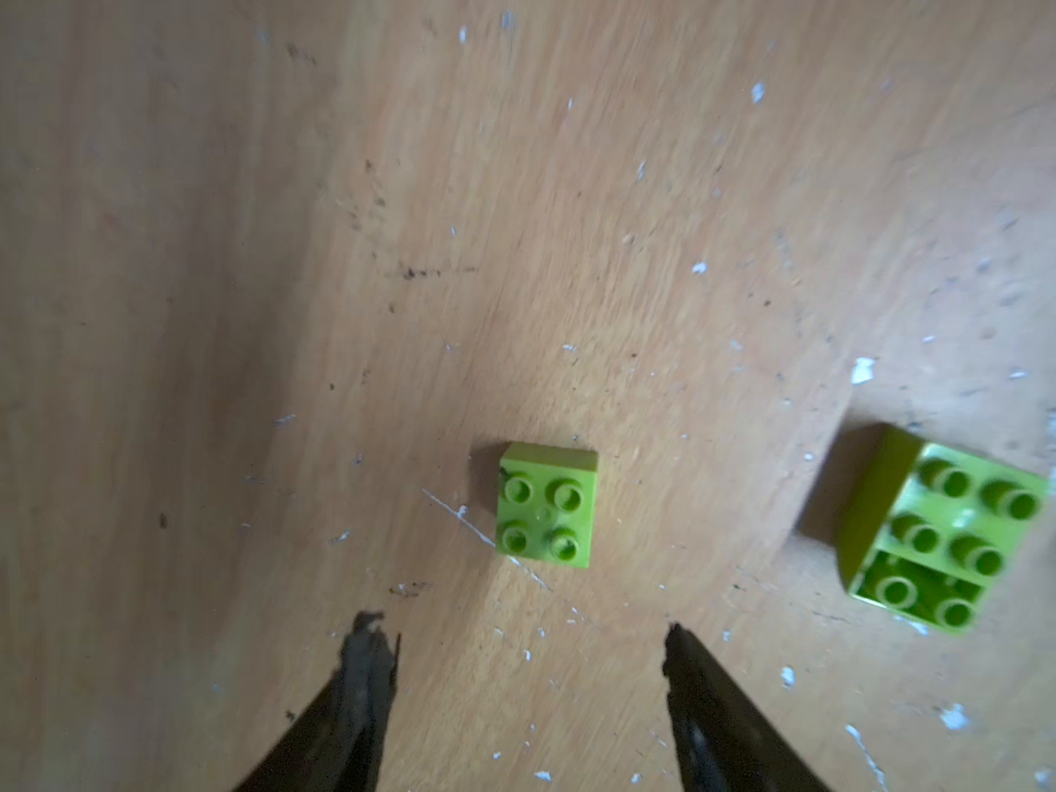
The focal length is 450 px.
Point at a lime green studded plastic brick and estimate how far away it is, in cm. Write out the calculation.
Pixel: (939, 515)
Opposite edges: (902, 614), (966, 453)
Size in the image = √((966 - 902)² + (614 - 453)²) = 173 px
Actual size ≈ 4.8 cm
Distance = focal length · actual size / size in the image = 450 · 4.8 / 173 = 12.5 cm
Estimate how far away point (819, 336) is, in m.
0.14
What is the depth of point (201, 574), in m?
0.20
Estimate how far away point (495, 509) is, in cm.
16.8
